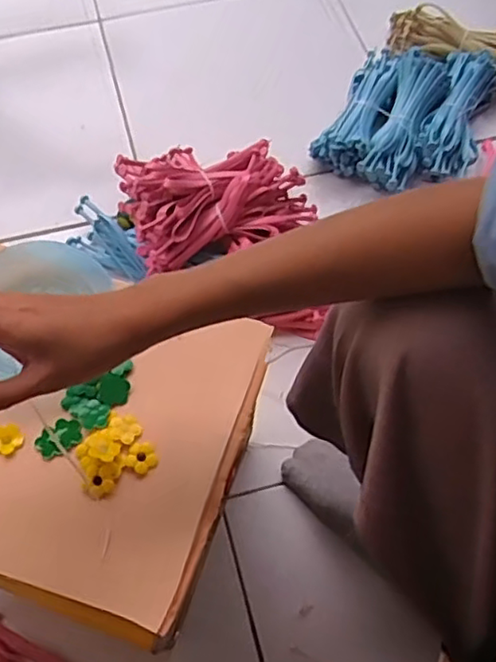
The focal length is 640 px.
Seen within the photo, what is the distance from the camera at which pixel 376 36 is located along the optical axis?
117.2 cm

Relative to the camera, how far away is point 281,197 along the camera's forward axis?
78.6 cm

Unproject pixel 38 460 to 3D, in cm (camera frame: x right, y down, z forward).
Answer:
(-15.3, 9.4, 45.8)

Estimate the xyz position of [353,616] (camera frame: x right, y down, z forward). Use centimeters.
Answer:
(10.4, 28.5, 64.7)

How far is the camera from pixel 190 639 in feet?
2.06

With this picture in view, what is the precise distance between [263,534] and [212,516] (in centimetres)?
24.5

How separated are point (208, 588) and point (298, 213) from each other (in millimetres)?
438

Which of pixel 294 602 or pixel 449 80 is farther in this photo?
pixel 449 80

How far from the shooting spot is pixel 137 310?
35.3cm

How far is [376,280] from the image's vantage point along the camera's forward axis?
36.0cm

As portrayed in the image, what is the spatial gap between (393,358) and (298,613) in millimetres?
390

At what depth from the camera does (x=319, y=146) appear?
837 mm

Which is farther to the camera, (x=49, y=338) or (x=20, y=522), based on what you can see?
(x=20, y=522)

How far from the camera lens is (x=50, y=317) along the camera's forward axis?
34.2 centimetres

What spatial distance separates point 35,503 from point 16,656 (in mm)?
240

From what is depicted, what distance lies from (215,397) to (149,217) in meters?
0.33

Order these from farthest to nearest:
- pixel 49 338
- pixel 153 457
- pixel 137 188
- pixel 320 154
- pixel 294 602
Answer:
pixel 320 154 > pixel 137 188 > pixel 294 602 > pixel 153 457 > pixel 49 338

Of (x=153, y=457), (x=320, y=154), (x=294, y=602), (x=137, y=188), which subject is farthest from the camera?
(x=320, y=154)

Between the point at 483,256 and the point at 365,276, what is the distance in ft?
0.20

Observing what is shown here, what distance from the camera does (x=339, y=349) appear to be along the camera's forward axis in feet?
1.37

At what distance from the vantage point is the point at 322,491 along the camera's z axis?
666mm

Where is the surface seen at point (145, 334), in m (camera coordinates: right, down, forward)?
(-0.058, 0.002, 0.357)
